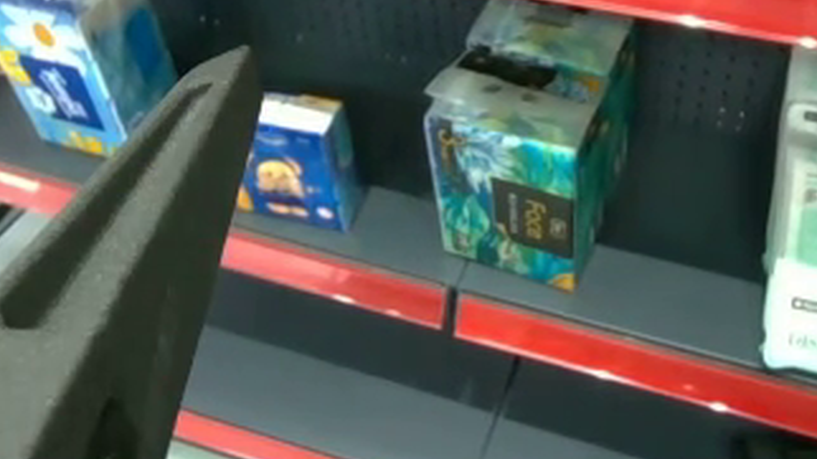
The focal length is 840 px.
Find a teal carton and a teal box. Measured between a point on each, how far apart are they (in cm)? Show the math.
Teal carton: pixel (300, 186), depth ≈ 74.5 cm
Teal box: pixel (74, 34), depth ≈ 72.0 cm
Offset across the image ≈ 23.3 cm
Depth offset = 74.5 - 72.0 = 2.5 cm
Straight-line distance = sqrt(offset across the image^2 + depth offset^2) = sqrt(23.3^2 + 2.5^2) = 23.4 cm
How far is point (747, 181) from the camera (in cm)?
82.8
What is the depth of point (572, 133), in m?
0.637
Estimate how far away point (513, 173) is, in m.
0.663
